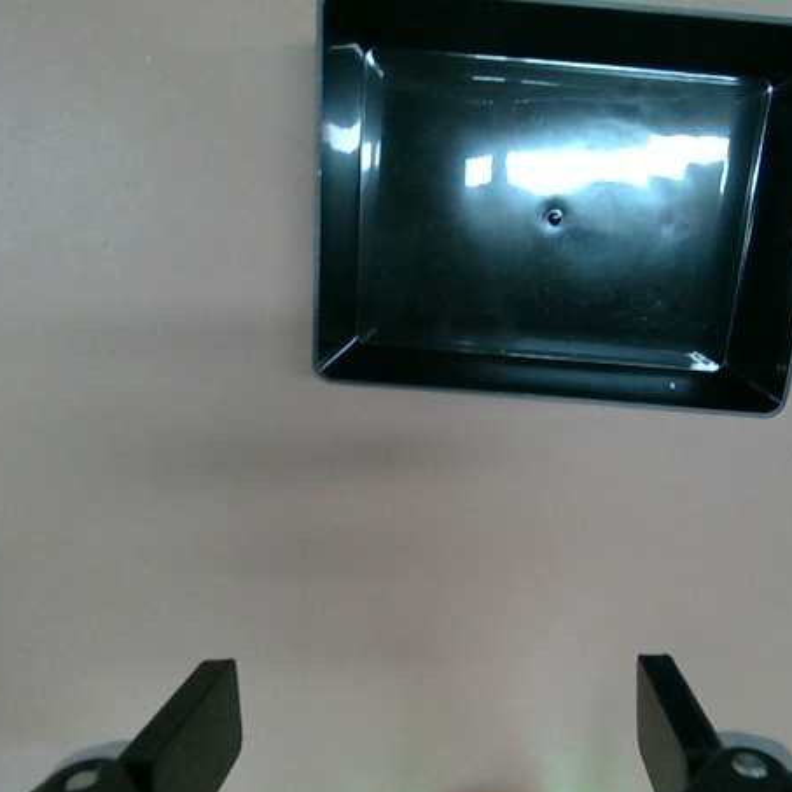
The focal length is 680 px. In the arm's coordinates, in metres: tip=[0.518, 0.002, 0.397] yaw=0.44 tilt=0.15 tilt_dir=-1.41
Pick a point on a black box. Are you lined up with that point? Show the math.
Black box: pixel (576, 200)
Going straight down, the gripper lands at: (482, 391)
Gap right in the image ≈ 0.069 m
Gap up in the image ≈ 0.129 m
Image right, in the arm's axes = (cos(yaw), sin(yaw)) = (cos(0.44), sin(0.44)) = (0.905, 0.426)
Image up, in the arm's axes = (-sin(yaw), cos(yaw)) = (-0.426, 0.905)
Move = gap right × image right + gap up × image up = 0.069 × (0.905, 0.426) + 0.129 × (-0.426, 0.905) = (0.007, 0.146) m
Target = tip + move = (0.518, 0.002) + (0.007, 0.146) = (0.525, 0.148) m
Length of the move = √(0.007² + 0.146²) = 0.146 m
Lined up (within 0.02 m)? 0.146 ≥ 0.02, so no
